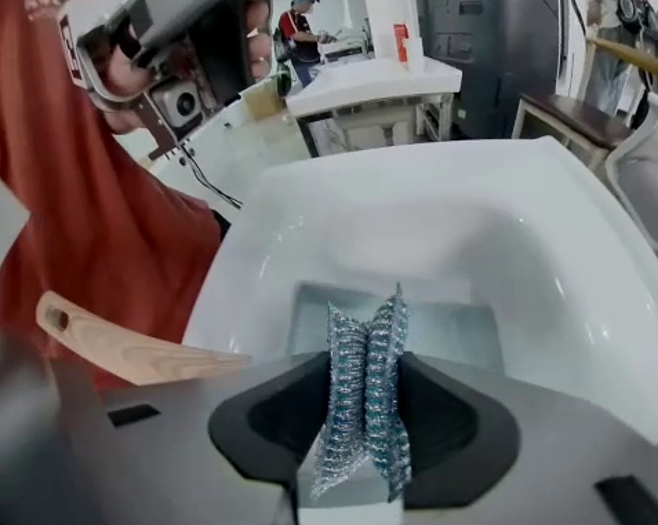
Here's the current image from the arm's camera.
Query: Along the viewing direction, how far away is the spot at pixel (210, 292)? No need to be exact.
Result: roughly 19 cm
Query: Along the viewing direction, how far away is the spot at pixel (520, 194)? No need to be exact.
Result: roughly 15 cm
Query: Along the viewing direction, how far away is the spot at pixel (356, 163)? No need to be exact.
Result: roughly 24 cm
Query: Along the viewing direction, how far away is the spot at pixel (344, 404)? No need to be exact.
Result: roughly 8 cm
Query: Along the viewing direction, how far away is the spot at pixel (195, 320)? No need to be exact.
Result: roughly 18 cm
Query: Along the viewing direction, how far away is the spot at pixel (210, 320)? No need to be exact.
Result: roughly 18 cm
